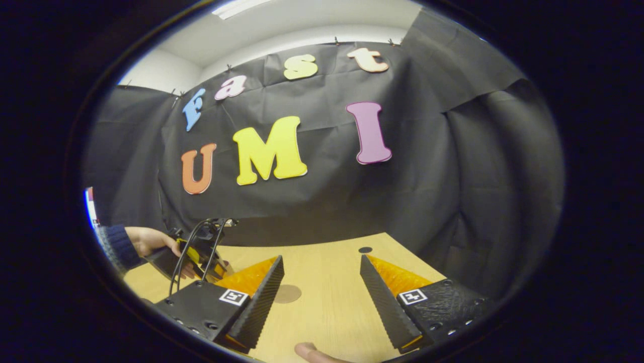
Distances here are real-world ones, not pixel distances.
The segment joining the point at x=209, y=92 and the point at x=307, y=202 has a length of 119 centimeters.
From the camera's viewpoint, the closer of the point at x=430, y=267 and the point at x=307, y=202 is the point at x=430, y=267.
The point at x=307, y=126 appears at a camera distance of 69 centimeters.
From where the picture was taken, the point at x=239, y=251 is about 68 centimeters away.
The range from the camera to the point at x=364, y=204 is 69 centimeters.
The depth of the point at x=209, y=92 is 77 centimeters.
